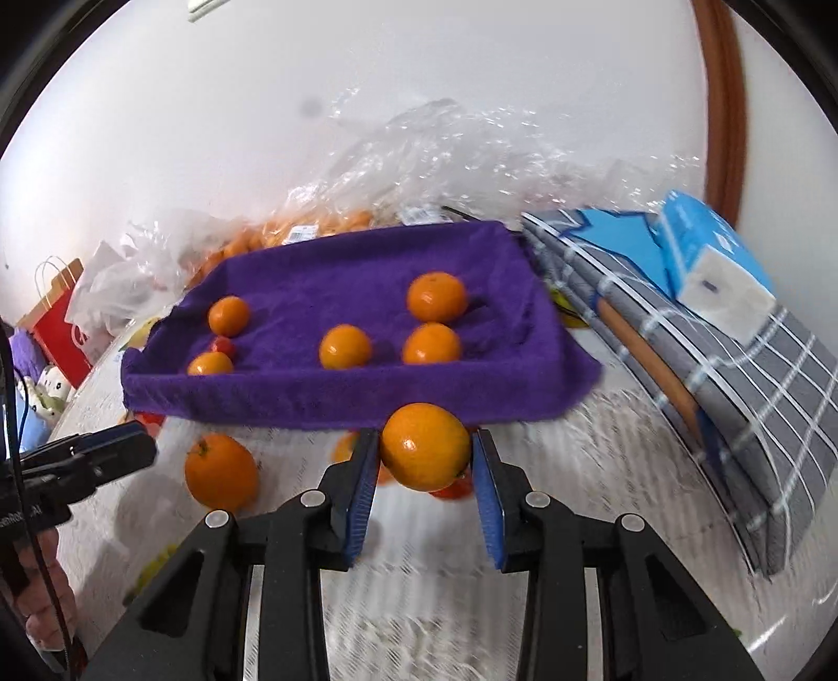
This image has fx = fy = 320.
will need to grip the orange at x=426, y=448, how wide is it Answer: 3.3 cm
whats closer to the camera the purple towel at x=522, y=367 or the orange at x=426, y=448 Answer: the orange
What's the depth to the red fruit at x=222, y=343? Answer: 22.1 cm
